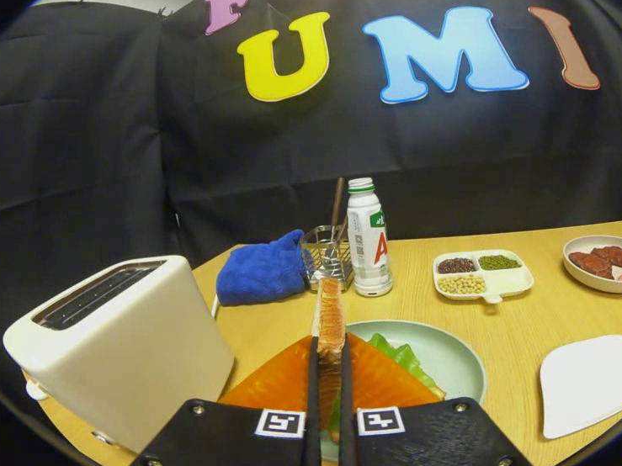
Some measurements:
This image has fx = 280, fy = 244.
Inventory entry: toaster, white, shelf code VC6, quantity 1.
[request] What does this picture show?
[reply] A robot gripper holds what looks like a slice of bread over a table set with kitchen items and food.
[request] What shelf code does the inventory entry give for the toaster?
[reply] The shelf code given is VC6.
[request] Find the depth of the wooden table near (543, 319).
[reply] Approx. 23.7 cm.
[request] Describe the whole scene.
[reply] A gripper with orange fingers holds what looks like a slice of bread above a light wooden table. Around it are a toaster, a folded cloth, a bottle, a plate with something leafy on it and a divided dish of small beans or grains. Behind the table hangs a black cloth with large colourful letters on it.
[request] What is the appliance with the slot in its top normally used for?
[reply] It is normally used for toasting slices of bread.
